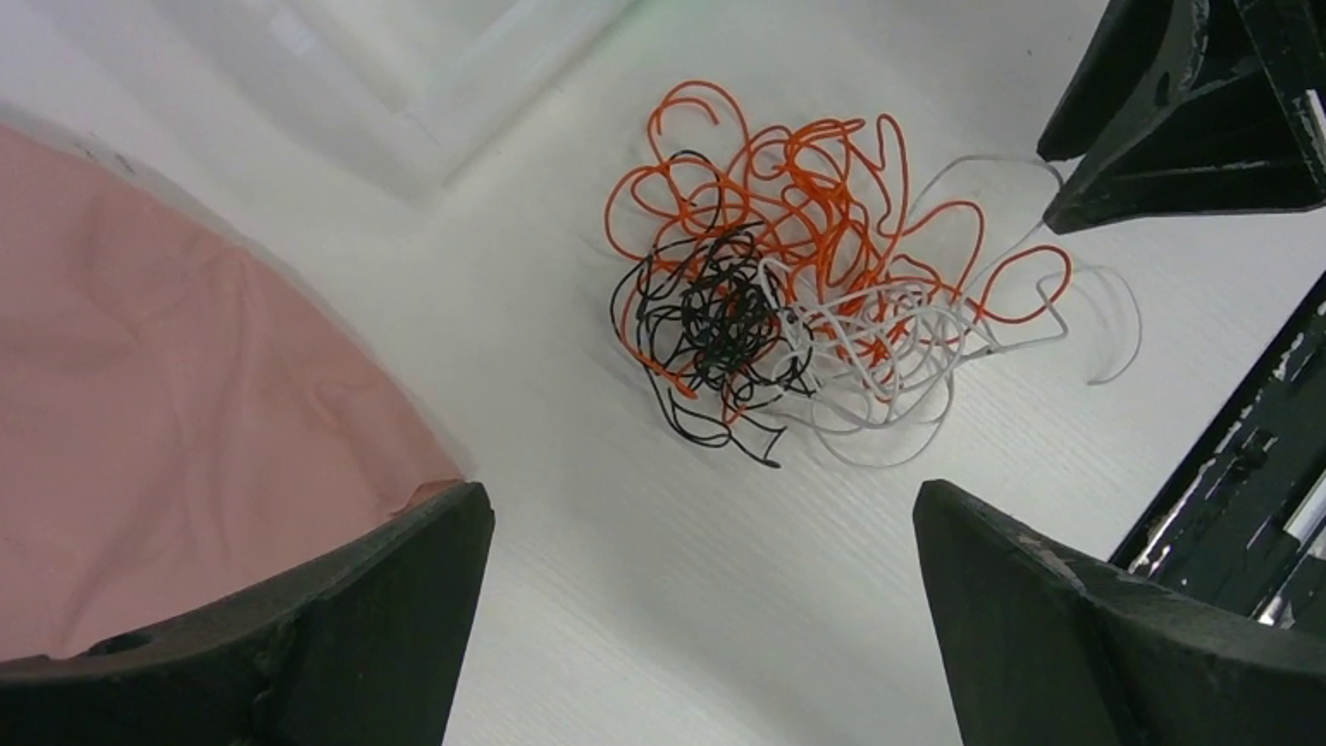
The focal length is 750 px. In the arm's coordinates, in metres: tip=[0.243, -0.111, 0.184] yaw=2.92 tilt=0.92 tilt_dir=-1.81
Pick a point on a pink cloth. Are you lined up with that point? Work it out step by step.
Pink cloth: at (198, 443)
Going straight down, the gripper lands at: (698, 459)
Error right in the image: about -0.200 m
Error up in the image: about 0.009 m
Image right, in the arm's axes = (cos(yaw), sin(yaw)) = (cos(2.92), sin(2.92)) = (-0.976, 0.220)
Image up, in the arm's axes = (-sin(yaw), cos(yaw)) = (-0.220, -0.976)
Move = error right * image right + error up * image up = -0.200 * (-0.976, 0.220) + 0.009 * (-0.220, -0.976) = (0.193, -0.053) m
New position = tip + move = (0.243, -0.111) + (0.193, -0.053) = (0.436, -0.164) m
Length of the move = sqrt(0.193^2 + (-0.053)^2) = 0.200 m
Lined up (within 0.02 m)? 0.200 >= 0.02, so no
